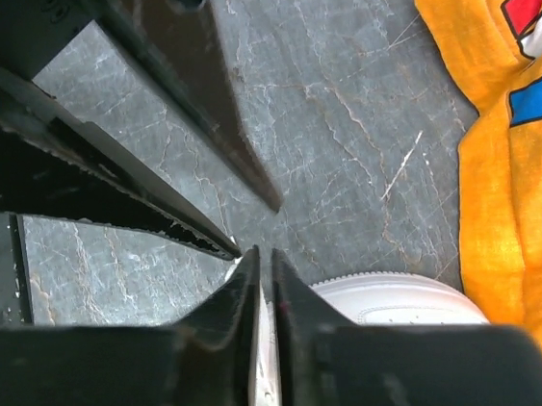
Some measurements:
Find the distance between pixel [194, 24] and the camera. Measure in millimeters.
71 mm
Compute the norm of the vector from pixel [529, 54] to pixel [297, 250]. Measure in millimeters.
213 mm
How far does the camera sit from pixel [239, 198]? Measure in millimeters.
306 mm
